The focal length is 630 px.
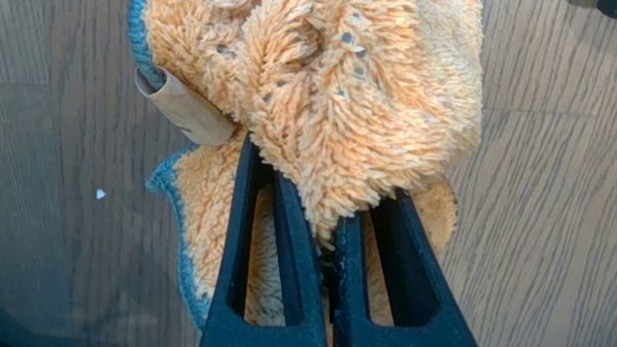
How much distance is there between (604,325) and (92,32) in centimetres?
44.9

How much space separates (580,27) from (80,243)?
375mm

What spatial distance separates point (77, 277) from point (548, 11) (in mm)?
379

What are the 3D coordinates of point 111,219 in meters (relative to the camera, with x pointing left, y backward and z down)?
(0.145, -0.449, 0.033)

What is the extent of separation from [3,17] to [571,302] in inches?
18.29

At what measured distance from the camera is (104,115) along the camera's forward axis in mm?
416

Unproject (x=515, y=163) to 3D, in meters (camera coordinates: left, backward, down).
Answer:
(-0.144, -0.451, -0.008)

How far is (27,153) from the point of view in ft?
1.389

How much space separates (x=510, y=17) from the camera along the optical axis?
0.402 metres

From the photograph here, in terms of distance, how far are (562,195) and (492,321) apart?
4.57 inches

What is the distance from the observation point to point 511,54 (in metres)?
0.414

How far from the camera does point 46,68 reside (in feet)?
1.310

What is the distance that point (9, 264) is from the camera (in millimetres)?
459

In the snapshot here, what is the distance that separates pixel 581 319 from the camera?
0.516 m

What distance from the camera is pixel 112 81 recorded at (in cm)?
40.6

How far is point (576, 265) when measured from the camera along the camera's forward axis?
0.493m

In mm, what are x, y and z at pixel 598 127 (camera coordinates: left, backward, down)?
(-197, -442, -32)
